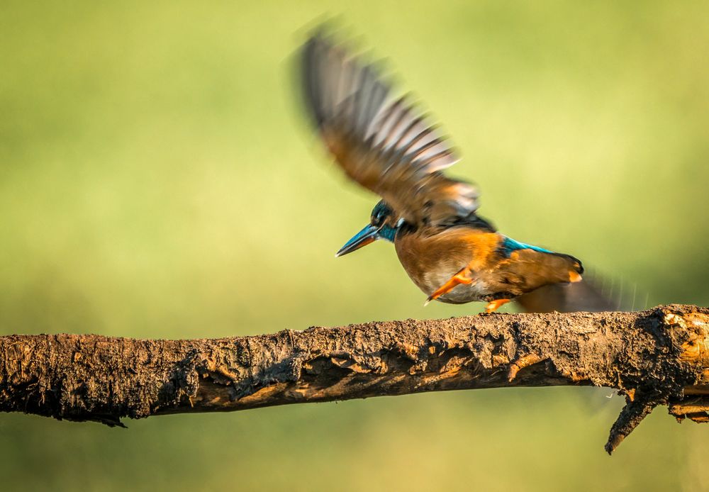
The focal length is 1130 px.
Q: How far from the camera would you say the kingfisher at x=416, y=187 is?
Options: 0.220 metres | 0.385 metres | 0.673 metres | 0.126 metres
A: 0.673 metres
